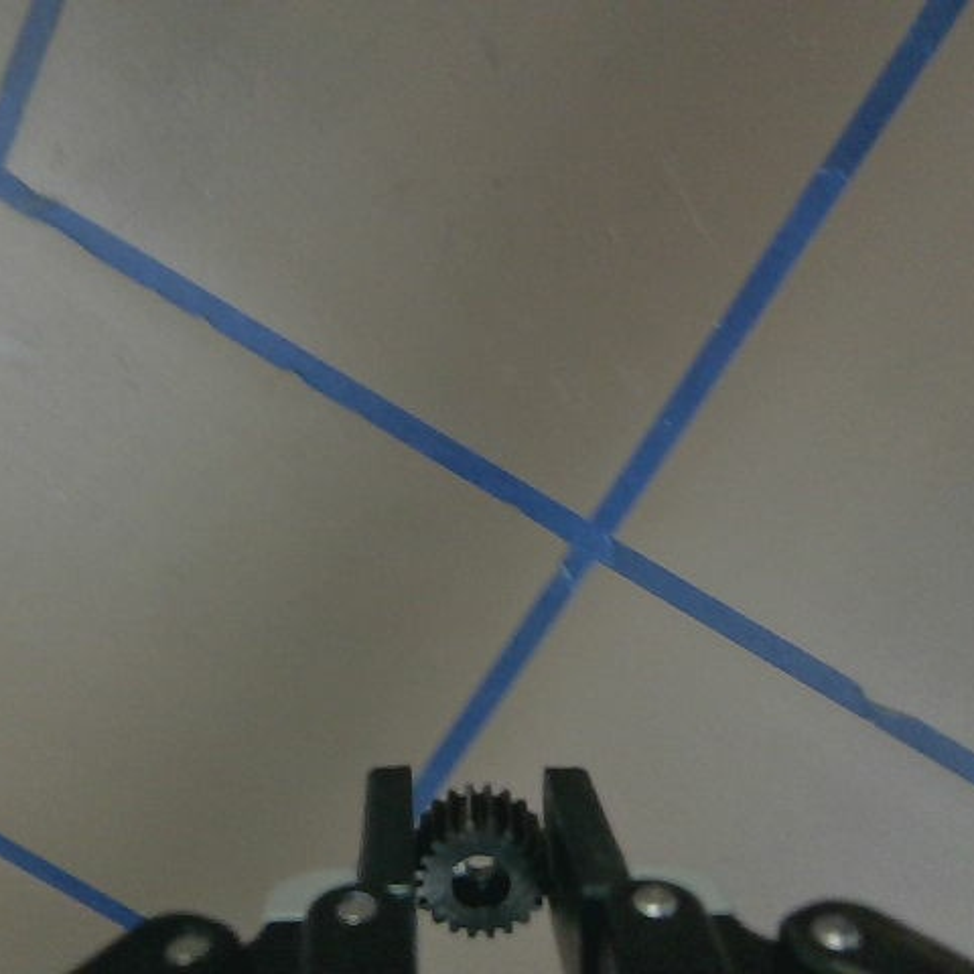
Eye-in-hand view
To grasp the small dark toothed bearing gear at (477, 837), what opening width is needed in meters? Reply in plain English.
Best guess: 0.017 metres.
